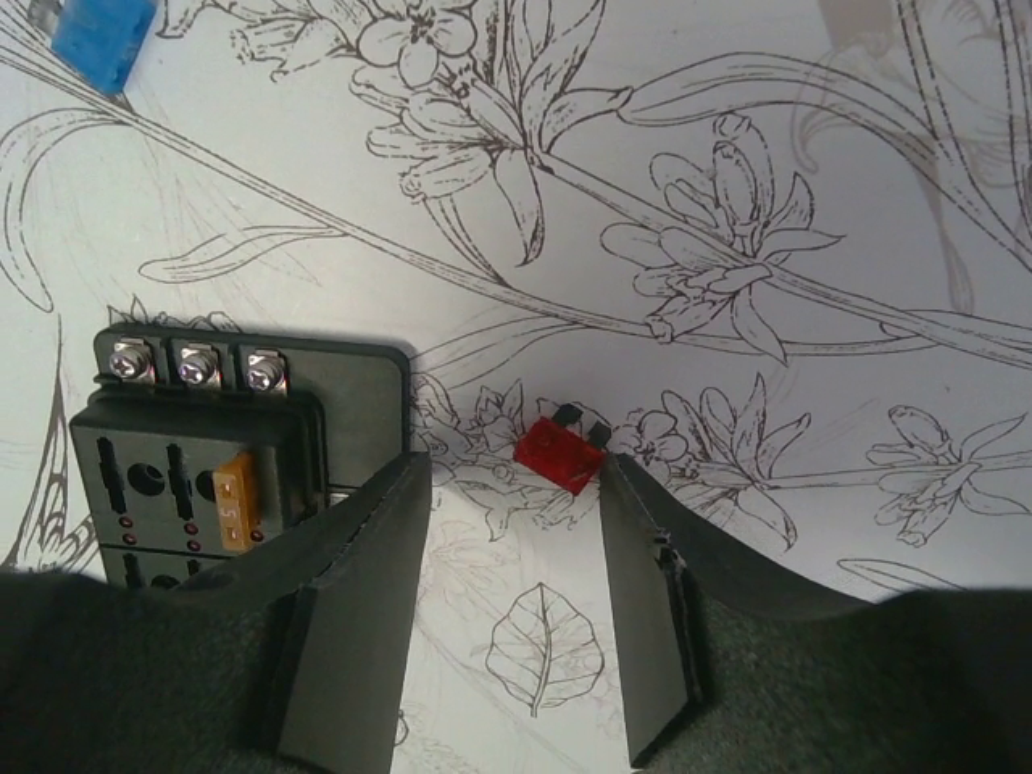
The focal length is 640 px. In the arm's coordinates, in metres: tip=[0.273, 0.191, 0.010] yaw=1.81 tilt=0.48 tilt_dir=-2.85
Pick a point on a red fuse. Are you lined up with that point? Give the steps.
Red fuse: pixel (550, 450)
Spot straight below the gripper: (498, 459)
Error right in the picture: about 0.012 m
Error up in the picture: about 0.004 m
Picture right, in the arm's axes = (cos(yaw), sin(yaw)) = (cos(1.81), sin(1.81)) = (-0.237, 0.972)
Picture up, in the arm's axes = (-sin(yaw), cos(yaw)) = (-0.972, -0.237)
Move = error right * picture right + error up * picture up = 0.012 * (-0.237, 0.972) + 0.004 * (-0.972, -0.237) = (-0.007, 0.011) m
Goal = tip + move = (0.273, 0.191) + (-0.007, 0.011) = (0.266, 0.202) m
Distance to move = sqrt((-0.007)^2 + 0.011^2) = 0.013 m
Lined up (within 0.02 m)? 0.013 < 0.02, so yes
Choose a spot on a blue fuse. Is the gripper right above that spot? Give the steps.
Blue fuse: pixel (99, 36)
Spot straight below the gripper: (498, 459)
Error right in the picture: about -0.072 m
Error up in the picture: about 0.090 m
Picture right, in the arm's axes = (cos(yaw), sin(yaw)) = (cos(1.81), sin(1.81)) = (-0.237, 0.972)
Picture up, in the arm's axes = (-sin(yaw), cos(yaw)) = (-0.972, -0.237)
Move = error right * picture right + error up * picture up = -0.072 * (-0.237, 0.972) + 0.090 * (-0.972, -0.237) = (-0.070, -0.091) m
Goal = tip + move = (0.273, 0.191) + (-0.070, -0.091) = (0.203, 0.100) m
Distance to move = sqrt((-0.070)^2 + (-0.091)^2) = 0.115 m
Lined up (within 0.02 m)? 0.115 >= 0.02, so no
